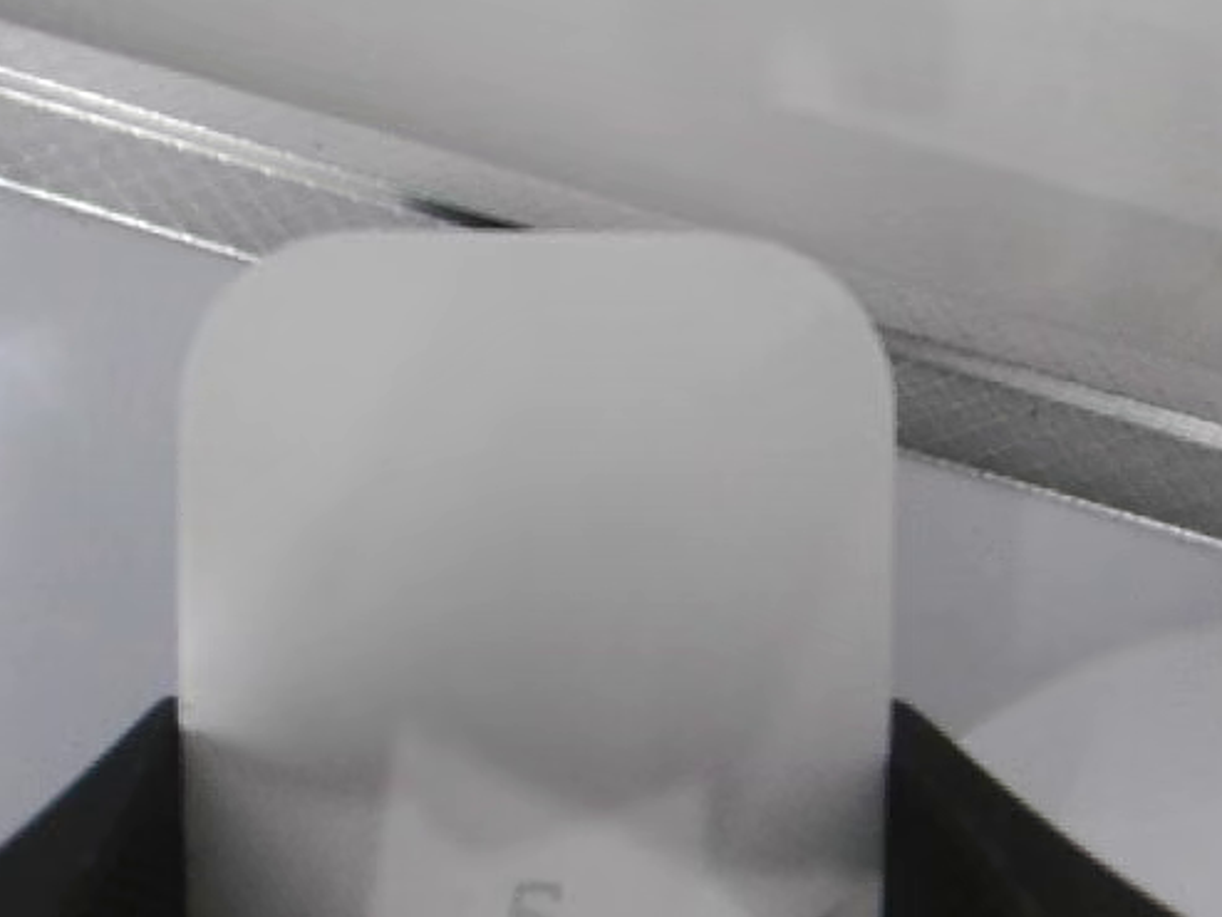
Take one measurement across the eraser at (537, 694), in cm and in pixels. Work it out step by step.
Actual span: about 6.0 cm
Edge pixels: (180, 691), (889, 697)
Span in pixels = sqrt((889 - 180)^2 + (697 - 691)^2) = 709 px
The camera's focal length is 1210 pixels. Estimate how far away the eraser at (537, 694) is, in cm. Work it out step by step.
Distance from the camera = focal length * actual span / span in pixels = 1210 * 6.0 / 709 = 10.2 cm
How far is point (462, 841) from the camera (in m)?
0.103
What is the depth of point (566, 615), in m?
0.102
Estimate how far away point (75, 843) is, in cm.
8.8
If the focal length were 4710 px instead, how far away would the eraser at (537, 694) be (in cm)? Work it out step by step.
Distance from the camera = focal length * actual span / span in pixels = 4710 * 6.0 / 709 = 39.9 cm
